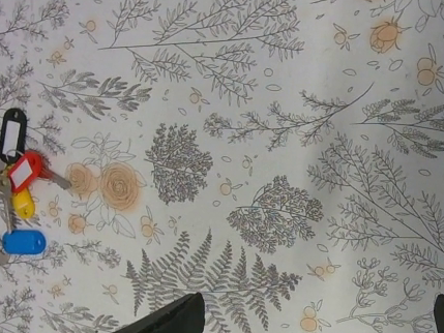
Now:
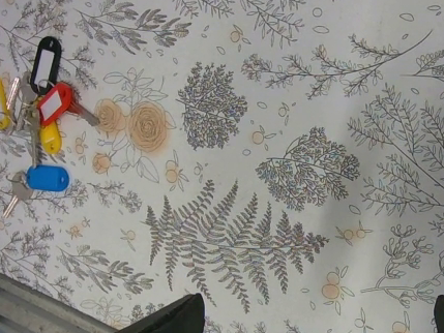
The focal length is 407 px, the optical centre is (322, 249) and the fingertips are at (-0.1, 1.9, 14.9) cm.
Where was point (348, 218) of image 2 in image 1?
[317, 256]
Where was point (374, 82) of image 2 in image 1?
[327, 131]
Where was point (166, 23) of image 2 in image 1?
[127, 89]
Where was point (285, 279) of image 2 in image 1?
[265, 317]
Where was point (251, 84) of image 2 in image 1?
[214, 140]
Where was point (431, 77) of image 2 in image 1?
[377, 123]
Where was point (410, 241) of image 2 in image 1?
[376, 272]
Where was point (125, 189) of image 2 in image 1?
[103, 246]
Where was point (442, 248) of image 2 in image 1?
[405, 276]
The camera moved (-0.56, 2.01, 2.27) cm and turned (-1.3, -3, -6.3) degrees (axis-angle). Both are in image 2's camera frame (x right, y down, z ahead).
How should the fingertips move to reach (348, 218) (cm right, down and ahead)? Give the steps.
Match in image 1: (317, 256)
Lens distortion: small
With the camera's turn undone = (317, 256) rotated by (1.3, 3, 6.3) degrees = (338, 247)
Disparity in y = 247 − 218 = 29 px
Pixels from centre = 247 − 249 = -2 px
Depth = (focal length × move down − pixels from centre × move ahead) ÷ disparity = (407 × 2.01 − (-2) × 2.27) ÷ 29 = (818.07 − (-4.54)) ÷ 29 = 822.61 ÷ 29 = 28.4 cm
Right of the camera = (x − centre x) × depth ÷ focal length = (348 − 322) × 28.4 ÷ 407 = 1.8 cm
Down from the camera = (y − centre y) × depth ÷ focal length = (218 − 249) × 28.4 ÷ 407 = -2.2 cm
From the fingertips = (right, down, depth) − fingertips = (1.8, -2.2, 28.4) − (-0.1, 1.9, 14.9) = (1.9, -4.1, 13.5) cm
Between the fingers? no
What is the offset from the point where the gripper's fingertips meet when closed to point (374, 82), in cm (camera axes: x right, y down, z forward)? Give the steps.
Match in image 1: (327, 131)
Lens distortion: small
With the camera's turn undone = (327, 131) rotated by (1.3, 3, 6.3) degrees = (362, 123)
Disparity in y = 123 − 82 = 41 px
Pixels from centre = 123 − 249 = -126 px
Depth = (focal length × move down − pixels from centre × move ahead) ÷ disparity = (407 × 2.01 − (-126) × 2.27) ÷ 41 = (818.07 − (-286.02)) ÷ 41 = 1104.09 ÷ 41 = 26.9 cm
Right of the camera = (x − centre x) × depth ÷ focal length = (374 − 322) × 26.9 ÷ 407 = 3.4 cm
Down from the camera = (y − centre y) × depth ÷ focal length = (82 − 249) × 26.9 ÷ 407 = -11.0 cm
From the fingertips = (right, down, depth) − fingertips = (3.4, -11.0, 26.9) − (-0.1, 1.9, 14.9) = (3.5, -12.9, 12.0) cm
Between the fingers? no
